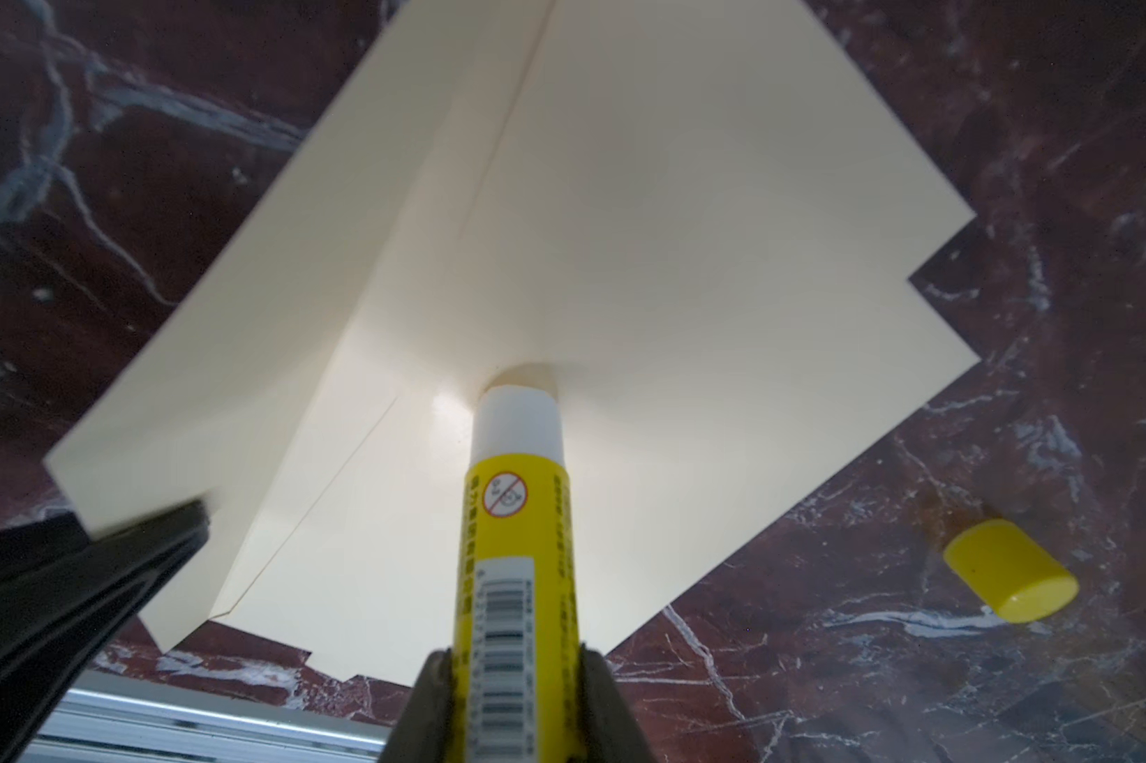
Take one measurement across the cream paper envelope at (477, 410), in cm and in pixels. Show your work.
Physical size ≈ 22.4 cm
Edge pixels: (233, 606), (871, 96)
Apparent size = √((871 - 233)² + (606 - 96)²) = 817 px
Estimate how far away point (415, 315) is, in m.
0.113
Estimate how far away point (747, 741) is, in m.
0.275
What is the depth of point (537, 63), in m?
0.089
